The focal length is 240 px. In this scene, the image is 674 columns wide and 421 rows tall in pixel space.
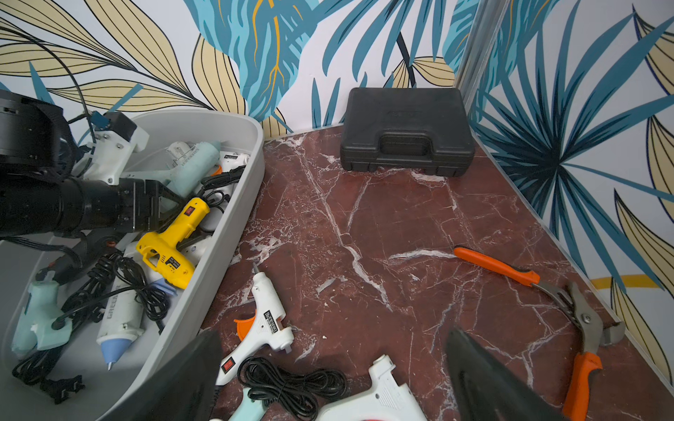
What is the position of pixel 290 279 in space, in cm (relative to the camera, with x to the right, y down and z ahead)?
(-6.4, 10.5, 37.2)

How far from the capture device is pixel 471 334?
312mm

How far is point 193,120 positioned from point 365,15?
0.39m

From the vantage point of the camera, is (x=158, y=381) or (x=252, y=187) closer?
(x=158, y=381)

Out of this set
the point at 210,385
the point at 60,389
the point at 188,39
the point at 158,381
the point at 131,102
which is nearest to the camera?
the point at 158,381

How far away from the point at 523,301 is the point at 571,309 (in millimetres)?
53

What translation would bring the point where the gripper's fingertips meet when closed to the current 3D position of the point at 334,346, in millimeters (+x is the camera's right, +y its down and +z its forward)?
(4, 124, 223)

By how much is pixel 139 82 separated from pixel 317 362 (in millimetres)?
561

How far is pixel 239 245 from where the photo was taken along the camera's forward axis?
1.355 ft

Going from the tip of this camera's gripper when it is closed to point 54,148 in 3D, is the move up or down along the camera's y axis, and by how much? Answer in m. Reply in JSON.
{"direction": "up", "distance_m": 0.105}

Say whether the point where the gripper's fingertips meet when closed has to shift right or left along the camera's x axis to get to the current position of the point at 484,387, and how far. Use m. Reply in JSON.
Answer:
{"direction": "right", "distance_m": 0.047}

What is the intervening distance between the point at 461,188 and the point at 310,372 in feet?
1.23

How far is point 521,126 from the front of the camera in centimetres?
45.2

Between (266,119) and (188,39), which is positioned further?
(266,119)

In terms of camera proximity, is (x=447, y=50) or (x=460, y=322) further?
(x=447, y=50)

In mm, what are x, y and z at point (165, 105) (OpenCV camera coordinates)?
(-346, -199, 494)

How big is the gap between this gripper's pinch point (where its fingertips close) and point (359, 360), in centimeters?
25.5

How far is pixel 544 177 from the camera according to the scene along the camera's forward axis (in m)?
0.42

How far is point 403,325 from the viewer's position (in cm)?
32.4

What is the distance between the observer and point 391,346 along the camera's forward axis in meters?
0.31

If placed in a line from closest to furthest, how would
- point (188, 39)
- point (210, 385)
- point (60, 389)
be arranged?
point (210, 385) < point (60, 389) < point (188, 39)

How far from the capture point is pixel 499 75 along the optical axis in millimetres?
484

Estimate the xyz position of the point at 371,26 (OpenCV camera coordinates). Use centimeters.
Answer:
(7.9, -32.5, 45.6)

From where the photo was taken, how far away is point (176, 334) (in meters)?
0.27

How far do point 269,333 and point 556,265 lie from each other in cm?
42.3

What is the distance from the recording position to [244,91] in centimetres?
50.2

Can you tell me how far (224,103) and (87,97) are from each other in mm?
247
